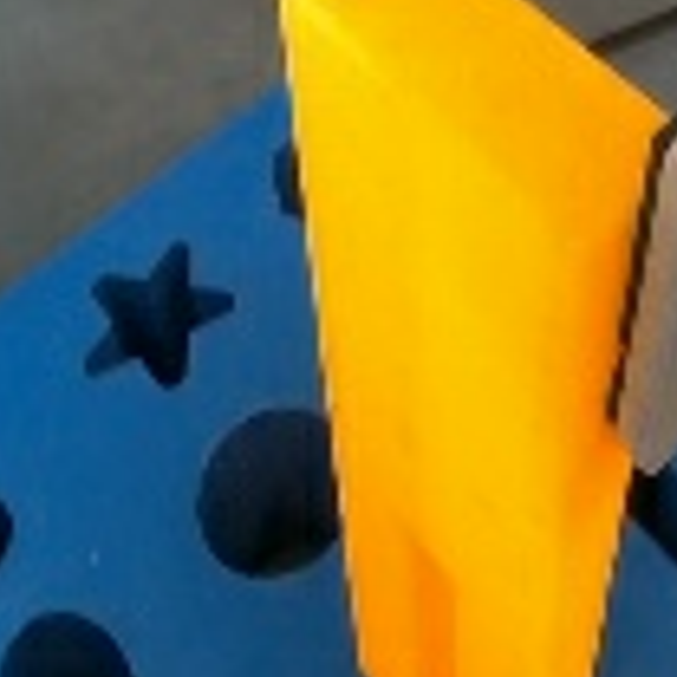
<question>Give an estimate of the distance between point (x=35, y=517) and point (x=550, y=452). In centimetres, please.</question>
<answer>~18.8 cm</answer>
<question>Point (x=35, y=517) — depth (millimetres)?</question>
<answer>~282 mm</answer>
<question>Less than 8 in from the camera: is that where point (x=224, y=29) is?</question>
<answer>No</answer>
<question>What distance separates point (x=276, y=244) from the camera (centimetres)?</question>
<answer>~32.5 cm</answer>
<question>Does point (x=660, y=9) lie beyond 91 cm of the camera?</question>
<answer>No</answer>
